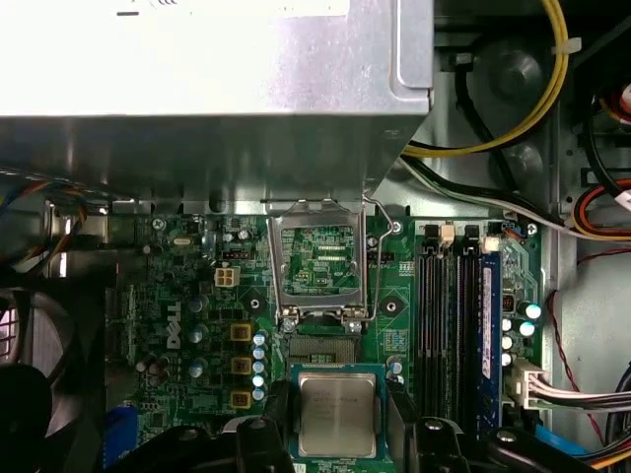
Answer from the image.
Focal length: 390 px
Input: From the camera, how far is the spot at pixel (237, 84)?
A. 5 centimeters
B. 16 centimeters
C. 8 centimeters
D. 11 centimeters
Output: C. 8 centimeters
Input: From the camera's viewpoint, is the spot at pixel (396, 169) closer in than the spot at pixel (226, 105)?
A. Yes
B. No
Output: B. No
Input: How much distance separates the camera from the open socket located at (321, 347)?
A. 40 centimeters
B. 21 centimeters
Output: B. 21 centimeters
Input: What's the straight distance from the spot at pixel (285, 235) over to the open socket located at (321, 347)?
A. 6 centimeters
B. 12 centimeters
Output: A. 6 centimeters
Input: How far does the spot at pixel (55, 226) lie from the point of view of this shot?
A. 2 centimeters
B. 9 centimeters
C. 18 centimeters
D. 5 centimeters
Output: C. 18 centimeters
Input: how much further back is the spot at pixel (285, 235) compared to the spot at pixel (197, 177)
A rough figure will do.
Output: 6 centimeters
